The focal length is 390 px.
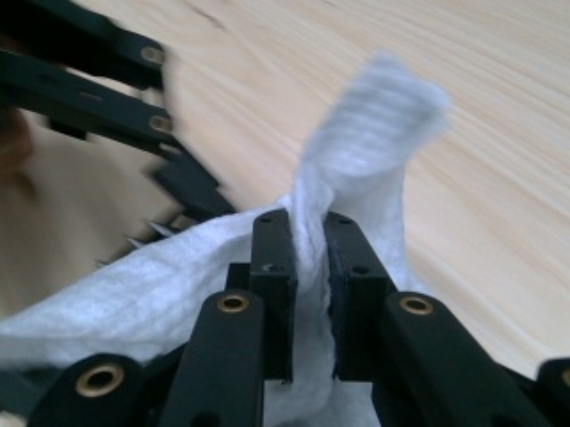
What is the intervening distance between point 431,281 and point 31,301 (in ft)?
0.535

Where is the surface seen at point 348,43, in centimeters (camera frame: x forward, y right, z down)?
(26.1, 4.2, -11.4)

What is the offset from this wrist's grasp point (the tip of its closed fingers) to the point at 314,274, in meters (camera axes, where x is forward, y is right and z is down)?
(-0.025, 0.004, 0.007)

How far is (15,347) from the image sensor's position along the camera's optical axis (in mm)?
79

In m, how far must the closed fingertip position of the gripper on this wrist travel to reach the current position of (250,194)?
0.076

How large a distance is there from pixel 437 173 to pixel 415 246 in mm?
45

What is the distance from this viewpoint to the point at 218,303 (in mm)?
66

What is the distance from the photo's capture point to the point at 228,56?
0.255 meters

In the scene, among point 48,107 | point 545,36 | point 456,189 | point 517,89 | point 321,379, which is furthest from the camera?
point 545,36

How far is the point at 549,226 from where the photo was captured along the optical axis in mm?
173

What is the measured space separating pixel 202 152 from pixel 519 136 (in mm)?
165

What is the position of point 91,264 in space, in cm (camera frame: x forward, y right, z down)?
(16.3, -8.4, 2.2)

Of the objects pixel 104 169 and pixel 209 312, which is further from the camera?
pixel 104 169

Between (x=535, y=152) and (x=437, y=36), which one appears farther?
(x=437, y=36)

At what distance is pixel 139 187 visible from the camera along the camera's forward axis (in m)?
0.188

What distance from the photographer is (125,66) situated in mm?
120

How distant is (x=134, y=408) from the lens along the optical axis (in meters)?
0.050

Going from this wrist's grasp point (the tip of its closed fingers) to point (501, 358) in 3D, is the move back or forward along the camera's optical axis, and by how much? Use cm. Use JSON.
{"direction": "forward", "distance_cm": 2.8}

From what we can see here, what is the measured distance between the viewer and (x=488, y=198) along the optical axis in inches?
7.21

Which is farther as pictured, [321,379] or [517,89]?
[517,89]

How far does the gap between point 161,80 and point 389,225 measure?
8.4cm

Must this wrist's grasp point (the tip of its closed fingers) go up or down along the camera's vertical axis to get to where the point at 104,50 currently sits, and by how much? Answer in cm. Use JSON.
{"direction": "up", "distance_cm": 5.7}

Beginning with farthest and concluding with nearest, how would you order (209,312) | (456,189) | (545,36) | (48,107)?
(545,36) → (456,189) → (48,107) → (209,312)

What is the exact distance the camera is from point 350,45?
0.854ft

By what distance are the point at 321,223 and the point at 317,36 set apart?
0.698ft

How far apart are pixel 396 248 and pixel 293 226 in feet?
0.112

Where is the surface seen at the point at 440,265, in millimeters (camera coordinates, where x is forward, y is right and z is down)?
(162, 64, 22)
